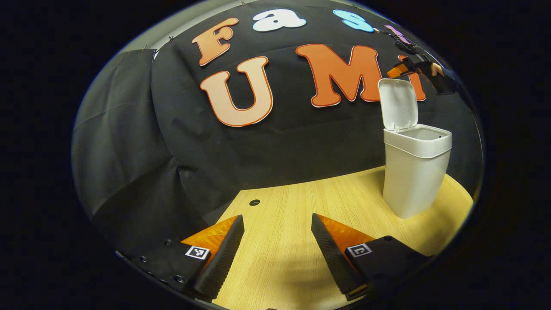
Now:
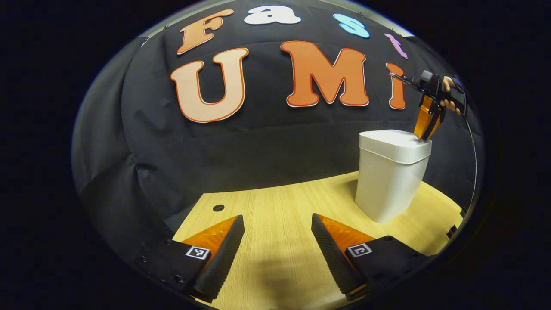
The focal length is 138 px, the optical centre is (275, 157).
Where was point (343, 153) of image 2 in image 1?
[372, 147]
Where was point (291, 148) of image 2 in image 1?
[321, 146]
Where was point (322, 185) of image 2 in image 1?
[352, 179]
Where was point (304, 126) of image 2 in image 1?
[331, 124]
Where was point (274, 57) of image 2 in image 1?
[292, 61]
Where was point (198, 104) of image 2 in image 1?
[232, 111]
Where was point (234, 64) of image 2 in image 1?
[258, 72]
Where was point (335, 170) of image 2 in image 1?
[365, 164]
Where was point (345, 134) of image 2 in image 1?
[371, 130]
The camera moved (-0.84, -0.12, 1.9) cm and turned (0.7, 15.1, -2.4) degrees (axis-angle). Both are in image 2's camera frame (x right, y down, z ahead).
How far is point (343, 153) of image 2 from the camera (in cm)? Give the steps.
Match in image 1: (372, 147)
Lens distortion: too large to triangulate
Estimated depth ≈ 23.1 cm
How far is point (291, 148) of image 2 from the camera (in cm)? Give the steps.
Match in image 1: (321, 146)
Lens distortion: small
Without the rotation = (321, 146) rotated by (-0.7, -15.1, 2.4) degrees = (283, 149)
Disparity in x = 283 - 291 = -8 px, too small to triangulate
Estimated depth ≈ 21.8 cm
